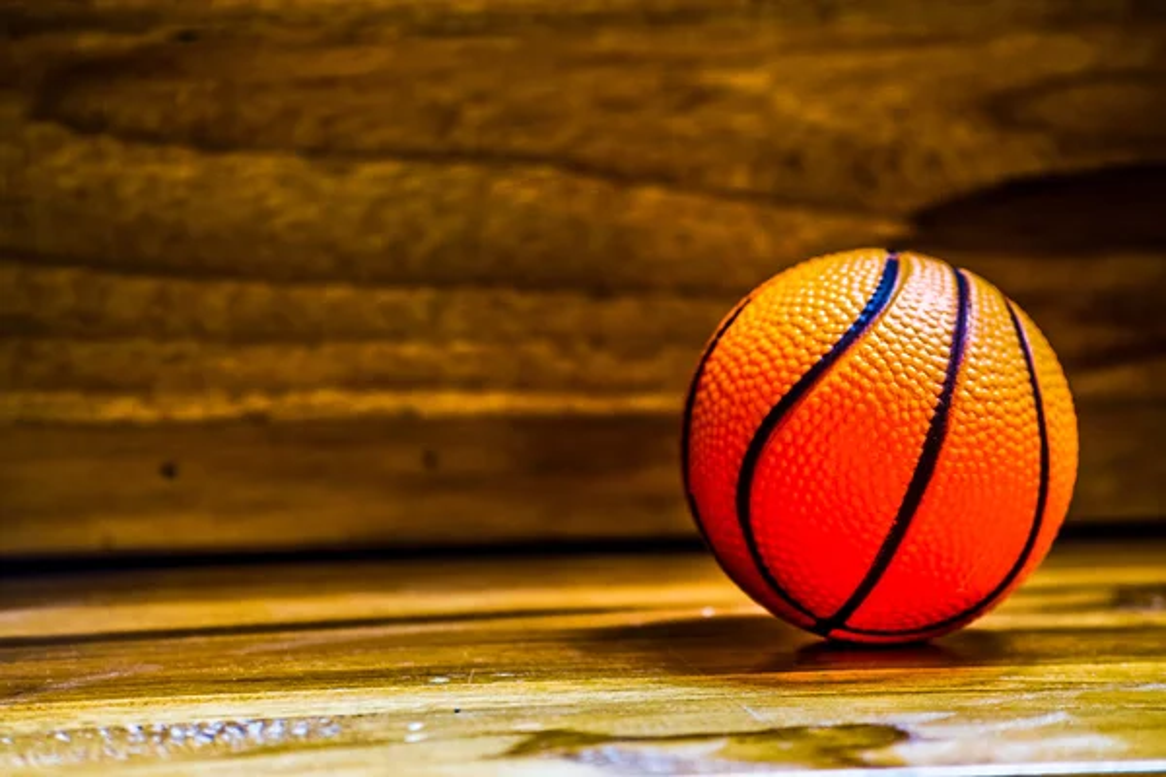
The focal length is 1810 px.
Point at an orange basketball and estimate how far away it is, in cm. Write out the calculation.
Pixel: (877, 445)
Edges: (698, 371), (1060, 519)
Size in pixels = sqrt((1060 - 698)^2 + (519 - 371)^2) = 391 px
Real size: about 7.4 cm
Distance from the camera = focal length * real size / size in pixels = 1810 * 7.4 / 391 = 34.3 cm
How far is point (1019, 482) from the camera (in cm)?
34.1
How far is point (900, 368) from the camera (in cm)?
33.9
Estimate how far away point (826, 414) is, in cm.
33.7
